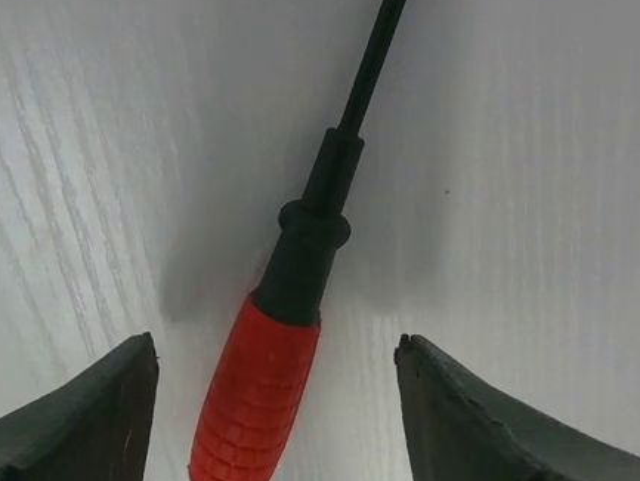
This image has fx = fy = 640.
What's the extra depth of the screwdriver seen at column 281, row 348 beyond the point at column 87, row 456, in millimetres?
58
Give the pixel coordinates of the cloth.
Cloth not found
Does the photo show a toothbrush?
No
